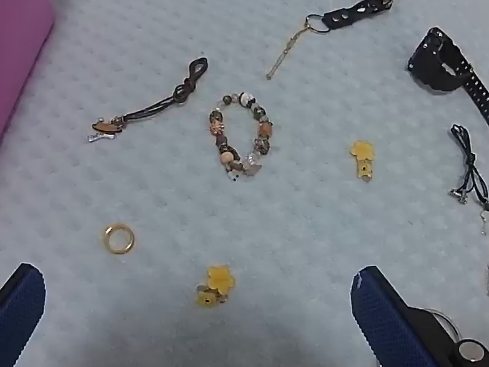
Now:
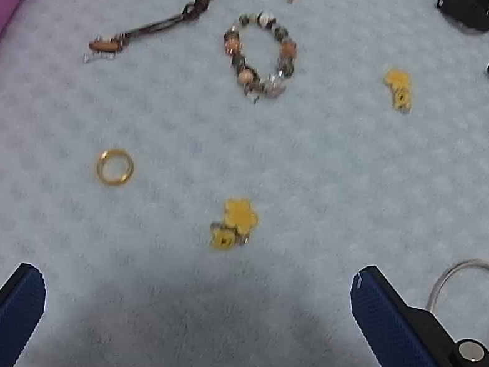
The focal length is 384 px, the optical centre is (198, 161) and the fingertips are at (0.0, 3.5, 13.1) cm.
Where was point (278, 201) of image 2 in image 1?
[251, 265]
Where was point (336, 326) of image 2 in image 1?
[297, 365]
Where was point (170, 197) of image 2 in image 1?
[162, 263]
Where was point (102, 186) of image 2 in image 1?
[108, 254]
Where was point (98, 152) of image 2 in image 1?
[104, 226]
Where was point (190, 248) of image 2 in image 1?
[179, 305]
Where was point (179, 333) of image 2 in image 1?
out of view
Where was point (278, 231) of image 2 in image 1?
[250, 290]
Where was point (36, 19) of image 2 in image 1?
[44, 96]
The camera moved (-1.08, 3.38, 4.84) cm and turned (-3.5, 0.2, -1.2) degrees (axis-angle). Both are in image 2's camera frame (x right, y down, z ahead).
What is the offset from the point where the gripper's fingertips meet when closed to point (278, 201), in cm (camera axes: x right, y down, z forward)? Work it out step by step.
Match in image 1: (251, 265)
Lens distortion: too large to triangulate
Depth: about 21.0 cm
Right of the camera = (x - centre x) * depth / focal length = (278 - 198) * 21.0 / 384 = 4.4 cm
Down from the camera = (y - centre y) * depth / focal length = (201 - 161) * 21.0 / 384 = 2.2 cm
Offset = (right, down, depth) - fingertips = (4.4, 2.2, 21.0) - (0.0, 3.5, 13.1) = (4.4, -1.3, 7.9) cm
Would the fingertips close on that exact spot? no
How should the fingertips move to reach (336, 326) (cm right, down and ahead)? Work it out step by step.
Match in image 1: (297, 365)
Lens distortion: noticeable, but triangulation still works here
Without the rotation = (297, 365) rotated by (3.5, -0.2, 1.2) degrees = (289, 338)
Disparity in x = 289 - 336 = -47 px
Pixels from centre = 289 - 198 = 91 px
Depth = (focal length * move right - pixels from centre * move ahead) / disparity = (384 * (-1.08) - 91 * 4.84) / (-47) = (-414.72 - 440.44) / (-47) = -855.16 / (-47) = 18.2 cm
Right of the camera: about 7.4 cm
Down from the camera: about 8.8 cm
Offset = (right, down, depth) - fingertips = (7.4, 8.8, 18.2) - (0.0, 3.5, 13.1) = (7.4, 5.3, 5.1) cm
Would the fingertips close on that exact spot? no
